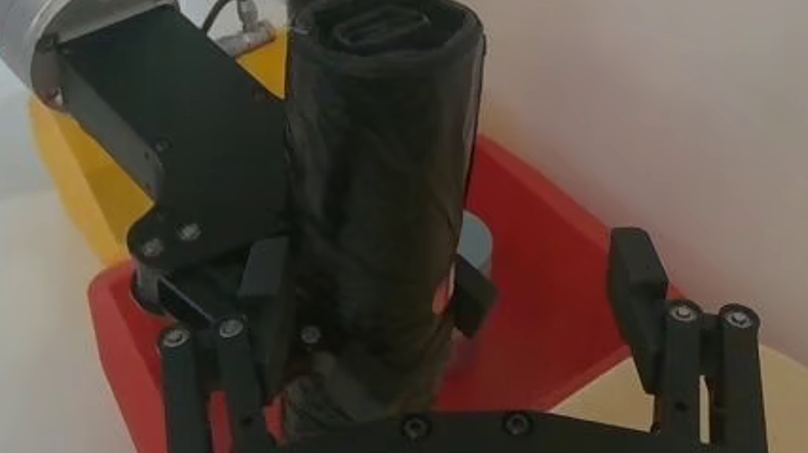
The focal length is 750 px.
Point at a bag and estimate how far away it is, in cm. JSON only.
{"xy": [380, 175], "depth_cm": 15.3}
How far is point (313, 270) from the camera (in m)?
0.176
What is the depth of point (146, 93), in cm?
22.0
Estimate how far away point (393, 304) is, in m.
0.175
